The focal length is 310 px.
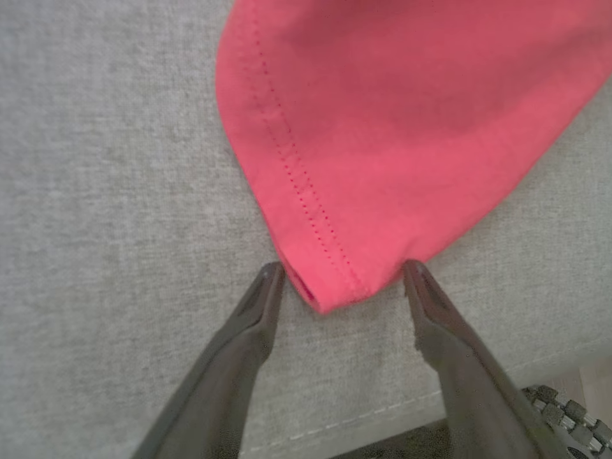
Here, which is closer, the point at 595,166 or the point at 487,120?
the point at 487,120

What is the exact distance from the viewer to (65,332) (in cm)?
8.8

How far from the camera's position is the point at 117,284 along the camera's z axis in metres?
0.091

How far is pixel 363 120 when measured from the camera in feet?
0.329

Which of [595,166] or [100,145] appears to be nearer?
[100,145]

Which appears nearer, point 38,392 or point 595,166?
point 38,392

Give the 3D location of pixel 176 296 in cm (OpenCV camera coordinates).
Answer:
(-3.7, 1.9, 9.4)

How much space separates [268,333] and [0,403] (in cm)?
7.4

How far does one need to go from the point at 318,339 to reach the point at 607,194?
160 mm

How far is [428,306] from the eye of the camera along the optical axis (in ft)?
0.262

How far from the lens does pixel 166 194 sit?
94 millimetres

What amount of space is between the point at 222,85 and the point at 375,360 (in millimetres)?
102

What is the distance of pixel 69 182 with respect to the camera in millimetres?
89

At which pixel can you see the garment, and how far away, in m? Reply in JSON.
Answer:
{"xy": [394, 127], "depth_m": 0.102}

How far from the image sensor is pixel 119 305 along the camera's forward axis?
0.091m

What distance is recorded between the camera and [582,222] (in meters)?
0.132

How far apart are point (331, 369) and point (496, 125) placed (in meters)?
0.103

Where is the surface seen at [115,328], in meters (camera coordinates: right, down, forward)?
(-0.053, 0.028, 0.090)
